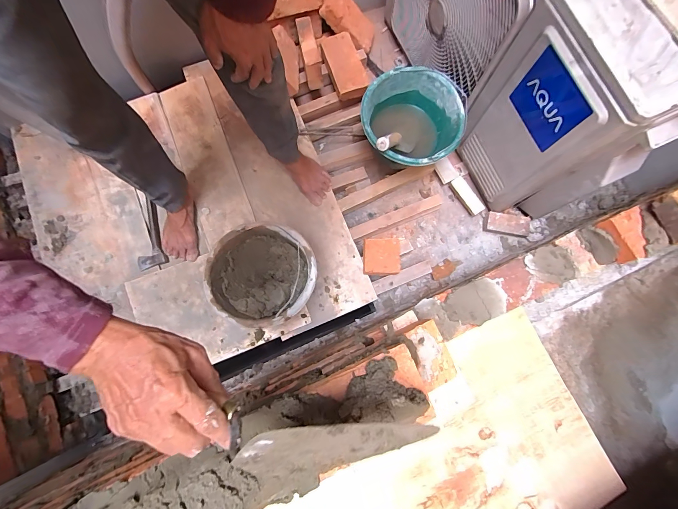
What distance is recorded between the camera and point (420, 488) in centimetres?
72.1

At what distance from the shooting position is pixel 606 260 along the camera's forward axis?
70.7 centimetres

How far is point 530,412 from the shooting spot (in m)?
0.776

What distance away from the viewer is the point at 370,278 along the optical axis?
928 mm

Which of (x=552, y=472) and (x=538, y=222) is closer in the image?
(x=552, y=472)

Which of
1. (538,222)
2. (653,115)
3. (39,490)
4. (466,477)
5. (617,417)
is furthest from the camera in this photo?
(538,222)

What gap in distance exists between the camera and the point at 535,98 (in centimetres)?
64.5

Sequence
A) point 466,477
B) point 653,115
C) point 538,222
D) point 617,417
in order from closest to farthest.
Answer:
point 653,115 < point 466,477 < point 617,417 < point 538,222

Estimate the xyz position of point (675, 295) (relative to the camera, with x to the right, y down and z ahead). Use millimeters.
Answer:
(942, 115, 882)

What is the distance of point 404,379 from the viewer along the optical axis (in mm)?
409

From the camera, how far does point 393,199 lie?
3.403 ft

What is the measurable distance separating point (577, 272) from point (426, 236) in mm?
412

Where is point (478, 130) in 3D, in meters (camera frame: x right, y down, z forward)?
(0.383, -0.338, 0.868)

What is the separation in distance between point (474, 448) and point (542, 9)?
35.67 inches

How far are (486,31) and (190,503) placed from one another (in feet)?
3.129

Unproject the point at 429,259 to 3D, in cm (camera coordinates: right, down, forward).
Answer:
(28.3, 1.6, 99.8)

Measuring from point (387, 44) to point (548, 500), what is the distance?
1.388m

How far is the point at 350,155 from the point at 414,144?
209mm

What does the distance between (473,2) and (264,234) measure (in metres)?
0.697

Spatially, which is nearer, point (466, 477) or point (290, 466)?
point (290, 466)

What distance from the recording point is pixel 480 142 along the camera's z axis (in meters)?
0.882

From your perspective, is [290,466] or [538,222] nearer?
[290,466]

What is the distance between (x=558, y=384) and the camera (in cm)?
79.7
